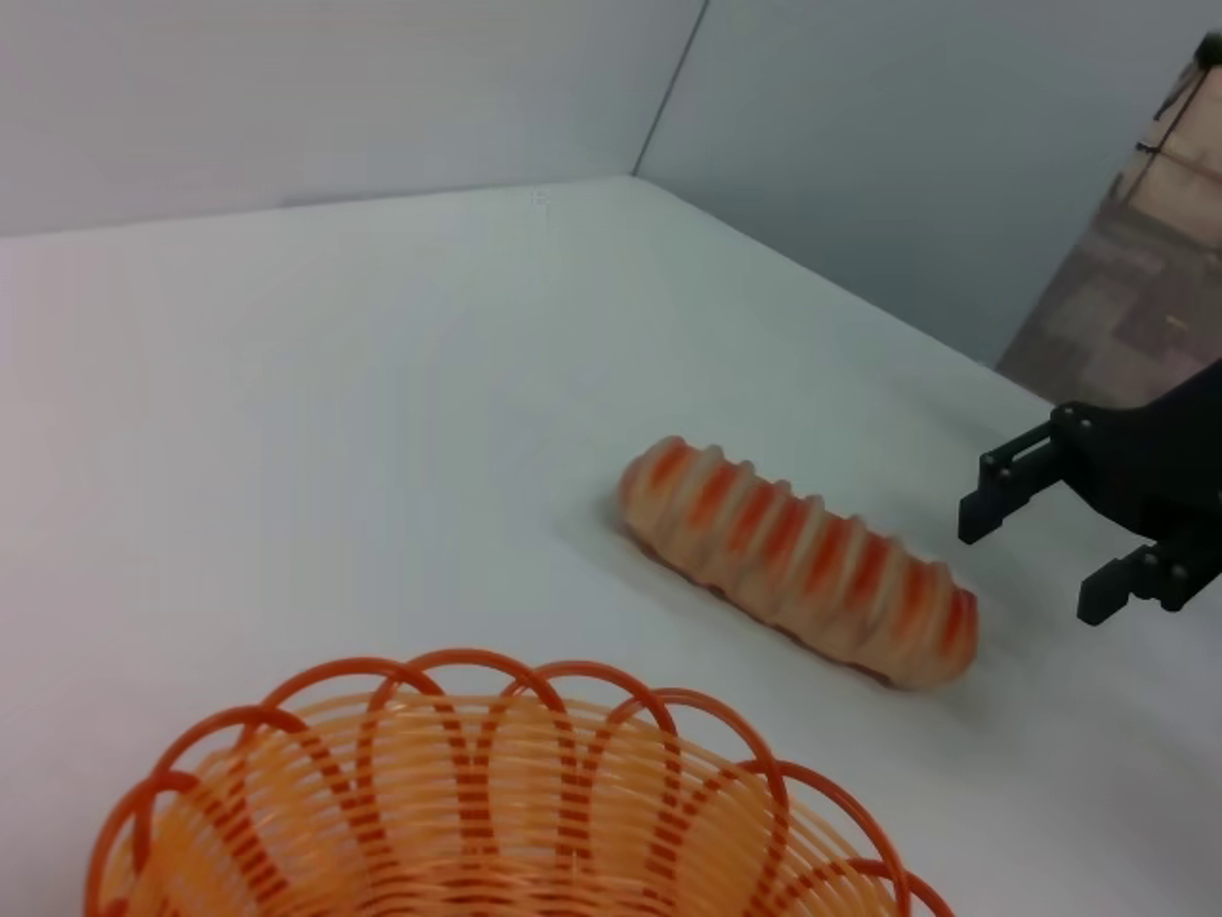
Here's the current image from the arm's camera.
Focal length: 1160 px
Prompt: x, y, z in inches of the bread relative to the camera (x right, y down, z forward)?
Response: (2.9, 1.4, 16.4)

